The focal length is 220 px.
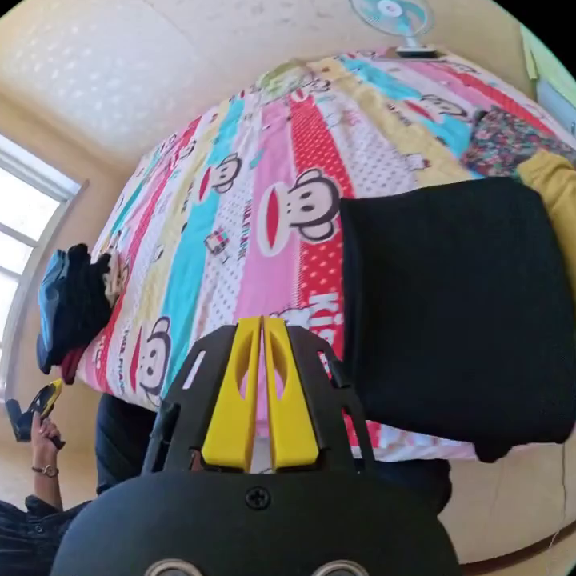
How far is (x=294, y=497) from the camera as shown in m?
0.039

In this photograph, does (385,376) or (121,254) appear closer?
(385,376)

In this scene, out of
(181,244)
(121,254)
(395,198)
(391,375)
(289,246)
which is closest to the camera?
(391,375)

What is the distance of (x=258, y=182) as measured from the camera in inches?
19.93

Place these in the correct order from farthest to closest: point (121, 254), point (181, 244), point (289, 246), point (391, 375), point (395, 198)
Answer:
point (121, 254) → point (181, 244) → point (289, 246) → point (395, 198) → point (391, 375)

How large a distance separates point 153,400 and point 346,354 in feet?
1.214

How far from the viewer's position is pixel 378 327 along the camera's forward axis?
0.707 feet

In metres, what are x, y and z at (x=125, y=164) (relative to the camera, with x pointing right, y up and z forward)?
(-1.263, 1.083, 1.403)

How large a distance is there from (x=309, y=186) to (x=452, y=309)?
336 mm

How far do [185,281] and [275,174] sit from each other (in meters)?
0.314

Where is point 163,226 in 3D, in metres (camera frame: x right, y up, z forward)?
(-0.371, 0.200, 0.613)

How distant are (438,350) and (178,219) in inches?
26.05

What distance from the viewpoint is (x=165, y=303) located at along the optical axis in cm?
44.2

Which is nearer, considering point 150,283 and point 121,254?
point 150,283

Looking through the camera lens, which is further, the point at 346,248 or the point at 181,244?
the point at 181,244

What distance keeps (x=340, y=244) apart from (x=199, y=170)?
63.0 centimetres

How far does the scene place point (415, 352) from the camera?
191 millimetres

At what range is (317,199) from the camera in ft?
1.305

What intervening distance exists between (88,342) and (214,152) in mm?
802

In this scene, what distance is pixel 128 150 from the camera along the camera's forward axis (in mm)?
1301

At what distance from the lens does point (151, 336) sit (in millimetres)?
408

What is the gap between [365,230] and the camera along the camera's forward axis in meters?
0.266

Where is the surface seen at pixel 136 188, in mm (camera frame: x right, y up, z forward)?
(-809, 593, 1018)
